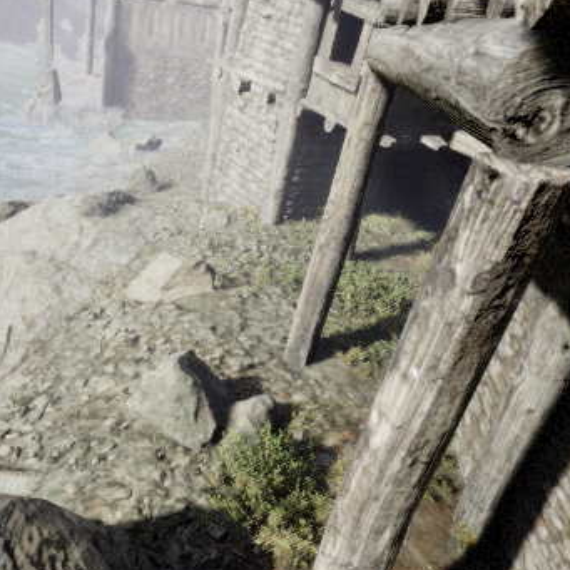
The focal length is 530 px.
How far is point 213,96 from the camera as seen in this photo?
25057mm

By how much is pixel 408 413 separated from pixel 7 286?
959 centimetres

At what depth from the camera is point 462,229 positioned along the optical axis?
215 centimetres

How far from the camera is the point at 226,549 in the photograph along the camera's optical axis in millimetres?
5287

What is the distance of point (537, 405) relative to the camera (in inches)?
189

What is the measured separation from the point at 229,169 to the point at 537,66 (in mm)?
12298

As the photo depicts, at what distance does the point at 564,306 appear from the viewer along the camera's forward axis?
14.5 feet

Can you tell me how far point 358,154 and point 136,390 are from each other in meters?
4.18

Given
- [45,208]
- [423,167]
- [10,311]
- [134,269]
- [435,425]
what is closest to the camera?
[435,425]

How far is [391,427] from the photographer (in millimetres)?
2582

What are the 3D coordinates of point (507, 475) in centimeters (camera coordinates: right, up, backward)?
(223, -188, -519)

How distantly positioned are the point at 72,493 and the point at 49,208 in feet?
28.8

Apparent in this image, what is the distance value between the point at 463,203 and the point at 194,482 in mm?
4776

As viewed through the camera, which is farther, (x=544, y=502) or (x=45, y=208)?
(x=45, y=208)

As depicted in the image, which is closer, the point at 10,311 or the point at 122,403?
the point at 122,403

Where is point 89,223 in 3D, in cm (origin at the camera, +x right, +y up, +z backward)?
(-428, 143, -1247)

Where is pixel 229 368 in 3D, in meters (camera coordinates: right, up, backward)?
(-0.72, -1.15, -7.69)

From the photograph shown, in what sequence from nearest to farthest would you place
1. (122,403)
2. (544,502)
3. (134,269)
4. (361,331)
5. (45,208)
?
(544,502)
(122,403)
(361,331)
(134,269)
(45,208)

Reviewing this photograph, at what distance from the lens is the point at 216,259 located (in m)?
10.9

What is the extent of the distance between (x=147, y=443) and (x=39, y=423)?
1.76 metres

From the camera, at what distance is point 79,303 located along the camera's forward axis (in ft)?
33.1

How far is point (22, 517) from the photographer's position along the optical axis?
12.3 feet

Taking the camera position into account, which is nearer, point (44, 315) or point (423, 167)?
point (44, 315)
